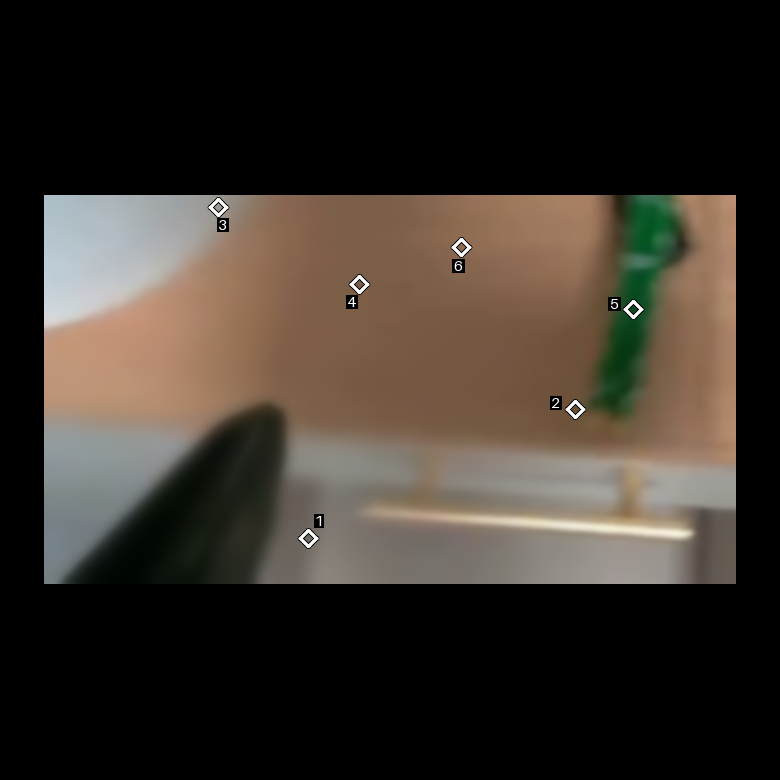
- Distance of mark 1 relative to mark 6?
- Just about 41.8 cm.
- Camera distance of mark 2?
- 20.7 cm.
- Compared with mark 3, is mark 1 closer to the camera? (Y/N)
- N
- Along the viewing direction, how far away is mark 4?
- About 22.7 cm from the camera.
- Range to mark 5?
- Roughly 20.9 cm.
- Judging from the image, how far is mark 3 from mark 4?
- 4.9 cm
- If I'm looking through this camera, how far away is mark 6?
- Close to 22.6 cm.
